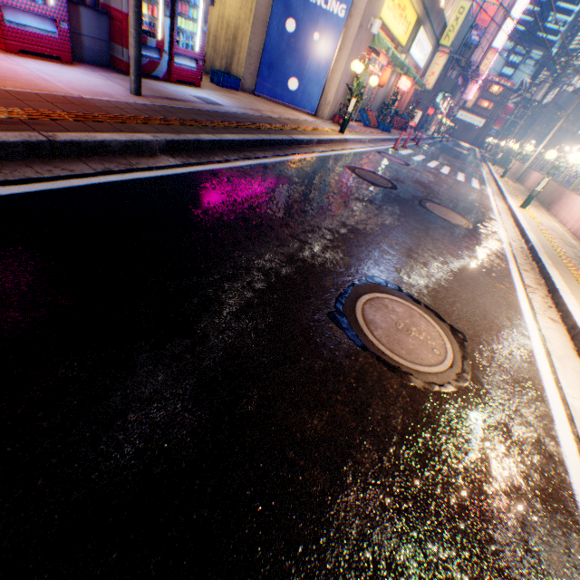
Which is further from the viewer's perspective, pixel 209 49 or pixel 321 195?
pixel 209 49

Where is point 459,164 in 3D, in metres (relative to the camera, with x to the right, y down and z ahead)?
(11.65, -8.65, 19.98)

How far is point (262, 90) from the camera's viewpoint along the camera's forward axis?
36.6 ft

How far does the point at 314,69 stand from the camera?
11117 mm

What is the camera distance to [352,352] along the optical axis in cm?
244

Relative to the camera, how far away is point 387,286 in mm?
3494

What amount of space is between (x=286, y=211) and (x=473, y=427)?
11.0 ft

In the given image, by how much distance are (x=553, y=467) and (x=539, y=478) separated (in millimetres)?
239

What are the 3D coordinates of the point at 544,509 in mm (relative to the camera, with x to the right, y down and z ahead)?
(1651, 1428, 1884)

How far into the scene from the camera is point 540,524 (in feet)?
5.90

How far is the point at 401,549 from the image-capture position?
1.46 m

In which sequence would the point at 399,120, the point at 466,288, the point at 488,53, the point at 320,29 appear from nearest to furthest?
the point at 466,288 → the point at 320,29 → the point at 399,120 → the point at 488,53

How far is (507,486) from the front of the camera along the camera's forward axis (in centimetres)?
193

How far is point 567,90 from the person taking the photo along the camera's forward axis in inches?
1463

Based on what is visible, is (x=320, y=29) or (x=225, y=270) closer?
(x=225, y=270)

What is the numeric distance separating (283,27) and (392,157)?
618 cm

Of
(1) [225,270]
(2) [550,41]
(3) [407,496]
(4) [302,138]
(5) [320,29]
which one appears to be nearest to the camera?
(3) [407,496]

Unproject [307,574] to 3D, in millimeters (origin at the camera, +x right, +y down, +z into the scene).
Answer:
(78, 1250, 1276)

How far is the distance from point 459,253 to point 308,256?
11.3 ft

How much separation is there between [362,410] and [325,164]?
6690 mm

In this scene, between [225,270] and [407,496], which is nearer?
[407,496]

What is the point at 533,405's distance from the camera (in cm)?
266

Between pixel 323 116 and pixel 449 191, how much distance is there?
624 cm
